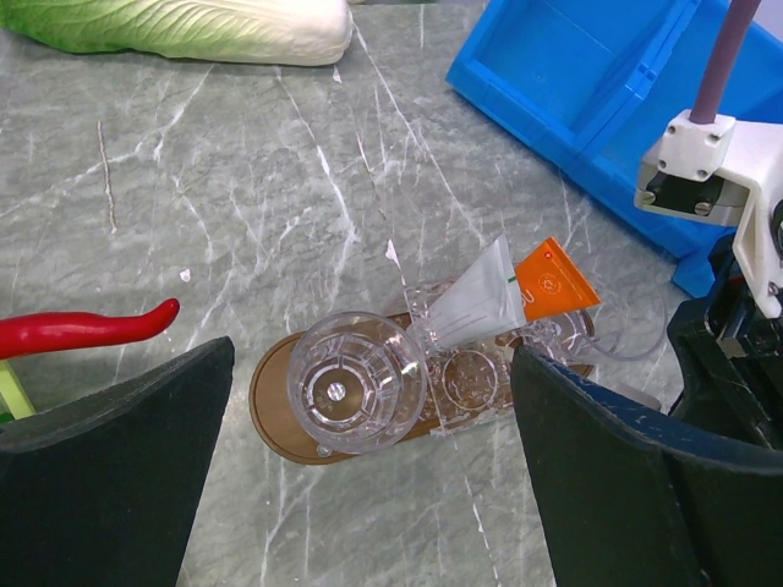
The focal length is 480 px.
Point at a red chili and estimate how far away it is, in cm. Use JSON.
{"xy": [86, 332], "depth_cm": 24.9}
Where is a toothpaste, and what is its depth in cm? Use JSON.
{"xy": [515, 294], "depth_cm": 23.9}
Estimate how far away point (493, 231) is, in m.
0.475
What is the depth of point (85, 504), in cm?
7.8
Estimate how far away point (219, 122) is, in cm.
43.6
